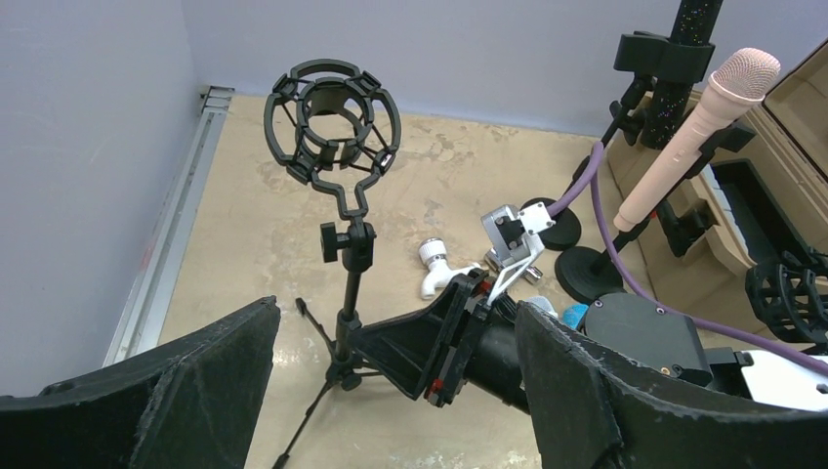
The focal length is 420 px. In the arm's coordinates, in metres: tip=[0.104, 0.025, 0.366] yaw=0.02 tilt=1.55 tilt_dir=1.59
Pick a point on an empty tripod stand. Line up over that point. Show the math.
Empty tripod stand: at (353, 294)
Where the gripper would land: below the image
Gap right in the image ≈ -0.016 m
Gap up in the image ≈ 0.104 m
Image right, in the arm's axes = (cos(yaw), sin(yaw)) = (cos(0.02), sin(0.02)) = (1.000, 0.020)
Image up, in the arm's axes = (-sin(yaw), cos(yaw)) = (-0.020, 1.000)
Move = gap right * image right + gap up * image up = -0.016 * (1.000, 0.020) + 0.104 * (-0.020, 1.000) = (-0.018, 0.104) m
Goal = tip + move = (0.104, 0.025) + (-0.018, 0.104) = (0.086, 0.129) m
Length of the move = sqrt((-0.018)^2 + 0.104^2) = 0.106 m
Lined up already (within 0.02 m)? 0.106 >= 0.02, so no
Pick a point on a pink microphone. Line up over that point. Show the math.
Pink microphone: at (688, 137)
Where the gripper would land: below the image
Gap right in the image ≈ 0.302 m
Gap up in the image ≈ 0.276 m
Image right, in the arm's axes = (cos(yaw), sin(yaw)) = (cos(0.02), sin(0.02)) = (1.000, 0.020)
Image up, in the arm's axes = (-sin(yaw), cos(yaw)) = (-0.020, 1.000)
Move = gap right * image right + gap up * image up = 0.302 * (1.000, 0.020) + 0.276 * (-0.020, 1.000) = (0.296, 0.282) m
Goal = tip + move = (0.104, 0.025) + (0.296, 0.282) = (0.400, 0.307) m
Length of the move = sqrt(0.296^2 + 0.282^2) = 0.409 m
Lined up already (within 0.02 m)? 0.409 >= 0.02, so no
